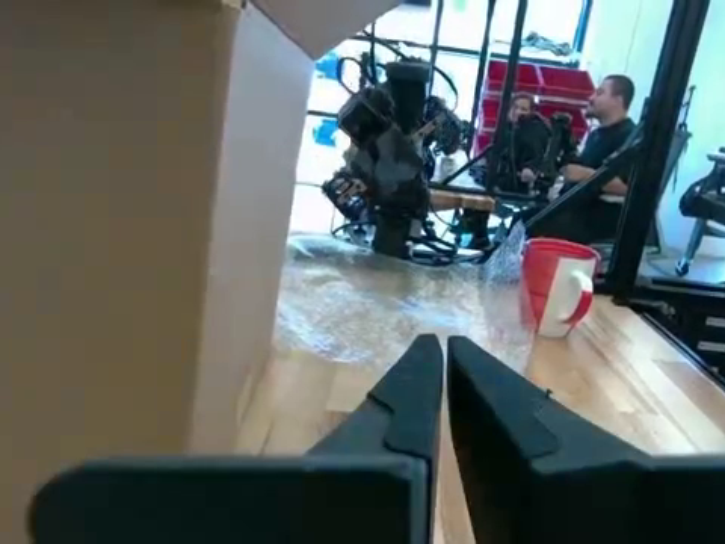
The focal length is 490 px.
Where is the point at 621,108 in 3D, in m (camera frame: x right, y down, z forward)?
(1.166, -0.738, 2.106)

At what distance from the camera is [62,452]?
203mm

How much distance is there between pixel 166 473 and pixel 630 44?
3.498m

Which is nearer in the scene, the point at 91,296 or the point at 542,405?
the point at 542,405

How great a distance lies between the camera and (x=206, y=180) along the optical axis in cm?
16.4

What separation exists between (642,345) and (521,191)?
1940mm

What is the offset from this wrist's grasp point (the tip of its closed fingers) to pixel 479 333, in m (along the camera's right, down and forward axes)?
(0.109, 0.047, 0.418)

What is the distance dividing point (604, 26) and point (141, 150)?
342.0 cm

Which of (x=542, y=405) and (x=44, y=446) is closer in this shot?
(x=542, y=405)

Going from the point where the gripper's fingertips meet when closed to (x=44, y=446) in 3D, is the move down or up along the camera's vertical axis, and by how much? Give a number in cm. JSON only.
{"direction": "down", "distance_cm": 4.9}

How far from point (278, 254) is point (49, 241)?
0.205 m

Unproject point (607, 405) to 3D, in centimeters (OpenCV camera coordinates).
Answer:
(21.5, 11.7, 40.9)

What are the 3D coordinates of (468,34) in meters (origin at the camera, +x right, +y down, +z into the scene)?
(0.632, -1.405, 2.846)

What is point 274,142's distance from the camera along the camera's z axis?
25.7 cm

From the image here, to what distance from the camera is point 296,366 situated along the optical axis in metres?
0.445

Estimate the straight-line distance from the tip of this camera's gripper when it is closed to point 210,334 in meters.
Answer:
0.118

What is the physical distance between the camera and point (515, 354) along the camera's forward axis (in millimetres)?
485

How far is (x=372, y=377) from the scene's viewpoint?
43.9cm

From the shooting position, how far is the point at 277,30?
21.5cm

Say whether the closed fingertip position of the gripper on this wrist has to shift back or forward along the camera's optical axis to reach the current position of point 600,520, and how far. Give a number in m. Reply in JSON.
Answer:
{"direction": "back", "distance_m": 0.068}

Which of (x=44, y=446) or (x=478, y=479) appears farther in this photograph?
(x=44, y=446)

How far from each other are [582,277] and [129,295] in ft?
1.522

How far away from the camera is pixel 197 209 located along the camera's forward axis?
16.7 centimetres

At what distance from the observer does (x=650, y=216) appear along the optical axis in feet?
2.129

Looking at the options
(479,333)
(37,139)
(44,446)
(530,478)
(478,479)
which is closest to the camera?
(530,478)

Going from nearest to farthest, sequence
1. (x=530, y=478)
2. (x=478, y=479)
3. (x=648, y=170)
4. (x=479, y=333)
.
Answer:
(x=530, y=478) → (x=478, y=479) → (x=479, y=333) → (x=648, y=170)

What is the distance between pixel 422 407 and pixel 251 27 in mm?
153
